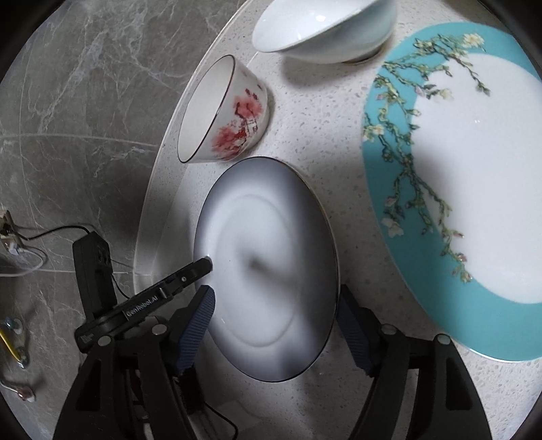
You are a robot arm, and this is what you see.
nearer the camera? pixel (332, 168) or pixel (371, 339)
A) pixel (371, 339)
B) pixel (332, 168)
A)
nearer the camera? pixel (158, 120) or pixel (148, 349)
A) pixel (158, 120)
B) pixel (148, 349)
B)
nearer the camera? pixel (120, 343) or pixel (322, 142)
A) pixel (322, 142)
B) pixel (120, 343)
B)
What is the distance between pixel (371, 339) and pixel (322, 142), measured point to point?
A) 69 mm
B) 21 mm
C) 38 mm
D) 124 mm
D)
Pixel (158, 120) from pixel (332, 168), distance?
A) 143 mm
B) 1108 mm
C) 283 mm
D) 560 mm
C)
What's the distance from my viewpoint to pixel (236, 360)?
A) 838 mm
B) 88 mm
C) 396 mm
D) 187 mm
D)
